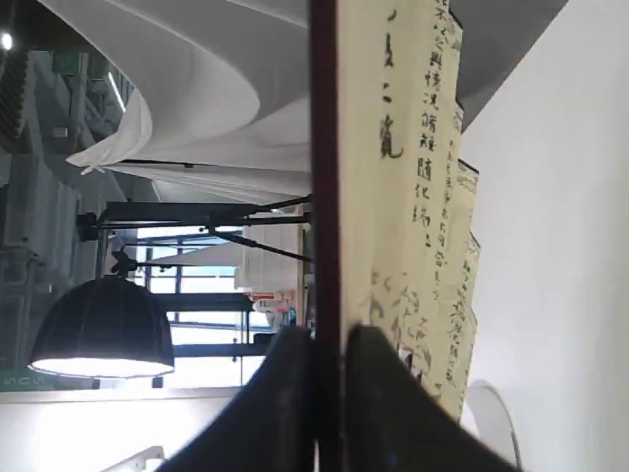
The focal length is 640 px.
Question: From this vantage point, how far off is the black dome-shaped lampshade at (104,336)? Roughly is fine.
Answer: 3.43 m

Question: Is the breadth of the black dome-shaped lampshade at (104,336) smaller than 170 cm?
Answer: yep

